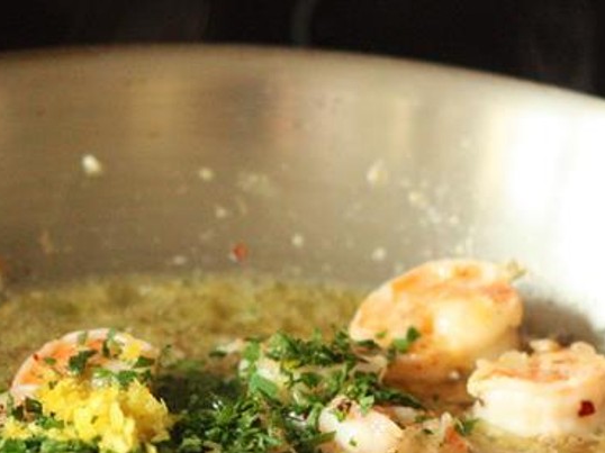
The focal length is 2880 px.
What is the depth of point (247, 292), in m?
0.705
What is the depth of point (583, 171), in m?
0.693
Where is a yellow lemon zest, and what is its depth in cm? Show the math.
Position in the image: (108, 414)
Edge pixels: (35, 395), (170, 429)
Size in pixels = √((170 − 35)² + (429 − 395)²) = 139 px
Actual size ≈ 2.9 cm
Depth = focal length × actual size ÷ size in pixels = 2880 × 2.9 ÷ 139 = 60.1 cm
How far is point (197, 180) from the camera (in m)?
0.715
